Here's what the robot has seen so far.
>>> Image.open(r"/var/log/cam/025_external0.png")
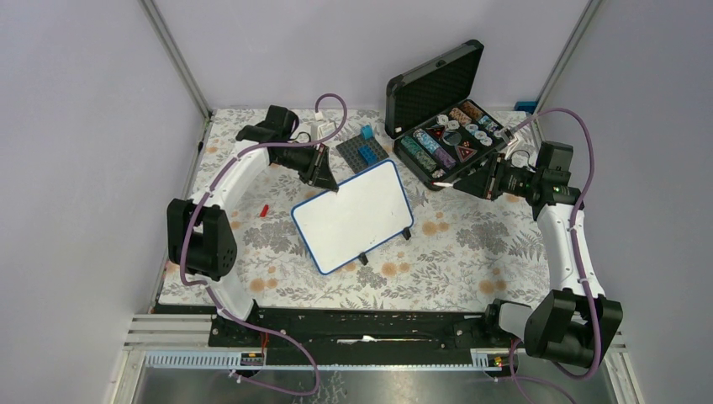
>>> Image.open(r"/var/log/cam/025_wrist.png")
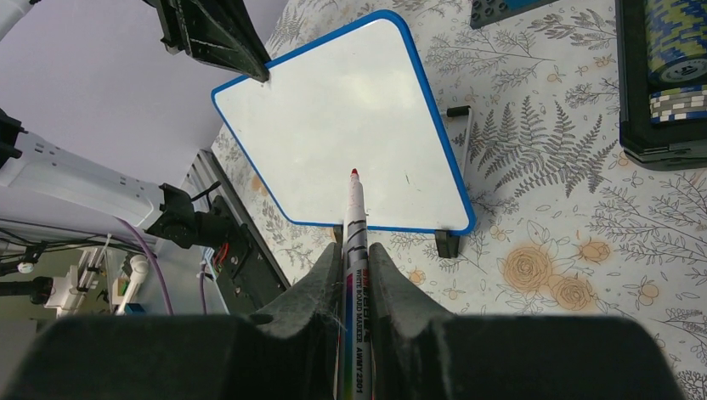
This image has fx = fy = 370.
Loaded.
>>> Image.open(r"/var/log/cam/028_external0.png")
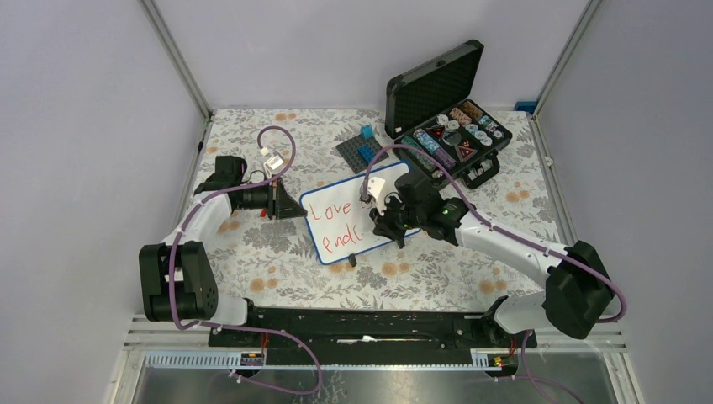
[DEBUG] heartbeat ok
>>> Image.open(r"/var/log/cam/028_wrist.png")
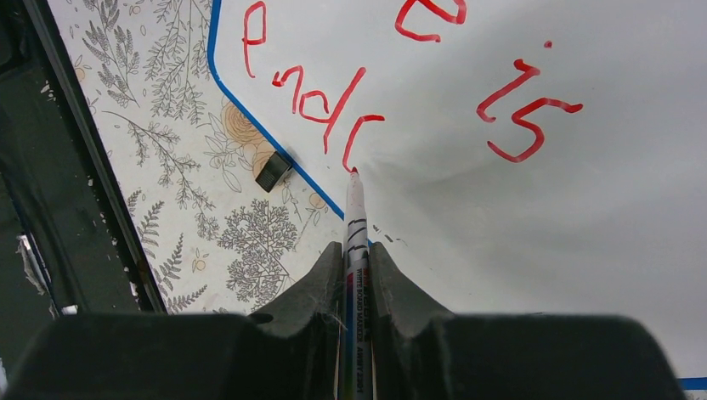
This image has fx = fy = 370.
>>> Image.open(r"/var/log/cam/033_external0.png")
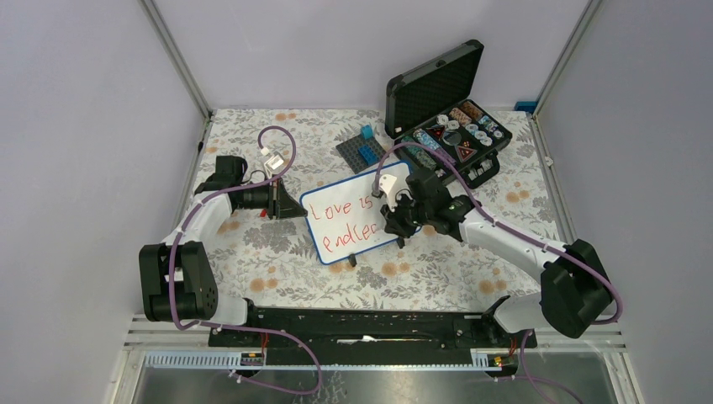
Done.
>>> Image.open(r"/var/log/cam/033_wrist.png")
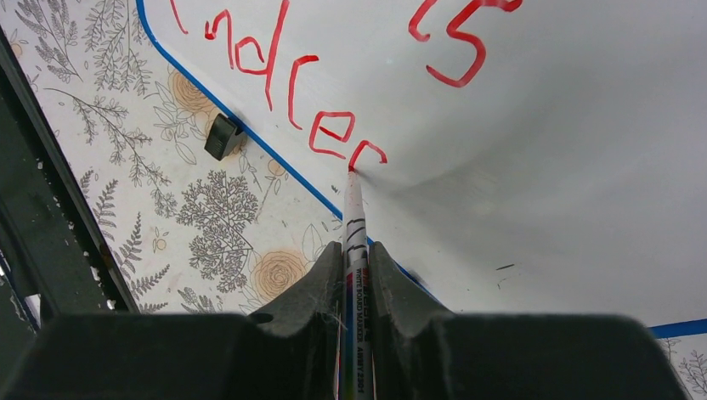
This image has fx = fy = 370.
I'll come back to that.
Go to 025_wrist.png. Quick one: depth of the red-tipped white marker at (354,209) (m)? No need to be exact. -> 0.16 meters.
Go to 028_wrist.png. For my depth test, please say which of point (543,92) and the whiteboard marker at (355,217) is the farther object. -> The whiteboard marker at (355,217).
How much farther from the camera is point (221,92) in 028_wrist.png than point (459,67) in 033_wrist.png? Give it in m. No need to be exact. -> 0.15 meters.
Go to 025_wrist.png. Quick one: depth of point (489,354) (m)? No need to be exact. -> 0.03 meters.
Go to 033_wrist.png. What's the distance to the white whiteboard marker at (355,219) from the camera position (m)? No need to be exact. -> 0.16 meters.
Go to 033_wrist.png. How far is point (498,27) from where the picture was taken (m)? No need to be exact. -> 0.11 meters.
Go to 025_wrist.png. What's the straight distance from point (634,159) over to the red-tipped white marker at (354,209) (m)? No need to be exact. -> 0.23 meters.
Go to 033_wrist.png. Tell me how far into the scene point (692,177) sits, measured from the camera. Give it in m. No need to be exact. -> 0.10 meters.
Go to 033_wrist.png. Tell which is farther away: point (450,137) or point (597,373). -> Point (450,137).
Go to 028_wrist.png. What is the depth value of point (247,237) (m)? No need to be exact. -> 0.28 meters.
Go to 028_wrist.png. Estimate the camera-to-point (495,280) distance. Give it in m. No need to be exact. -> 0.20 meters.
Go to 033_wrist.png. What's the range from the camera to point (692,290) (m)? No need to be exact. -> 0.12 meters.
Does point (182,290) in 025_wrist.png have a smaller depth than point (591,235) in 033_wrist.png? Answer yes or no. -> No.
